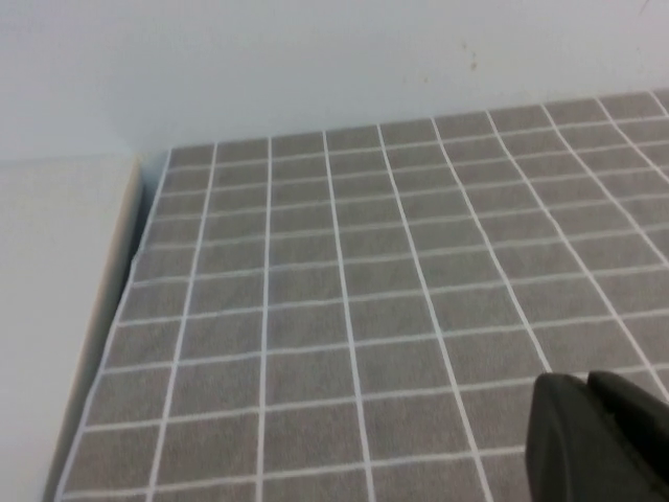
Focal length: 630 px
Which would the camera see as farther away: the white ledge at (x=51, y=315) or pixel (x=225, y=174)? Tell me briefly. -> Pixel (x=225, y=174), by depth.
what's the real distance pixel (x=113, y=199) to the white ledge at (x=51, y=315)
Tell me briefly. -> 144 mm
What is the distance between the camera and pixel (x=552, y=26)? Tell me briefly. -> I'd say 541 mm.
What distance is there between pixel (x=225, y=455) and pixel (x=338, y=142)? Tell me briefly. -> Close to 332 mm.
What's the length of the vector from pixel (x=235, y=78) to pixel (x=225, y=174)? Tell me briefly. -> Close to 85 mm.
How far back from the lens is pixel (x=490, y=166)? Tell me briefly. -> I'd estimate 500 mm.
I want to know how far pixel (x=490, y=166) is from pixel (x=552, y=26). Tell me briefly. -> roughly 146 mm
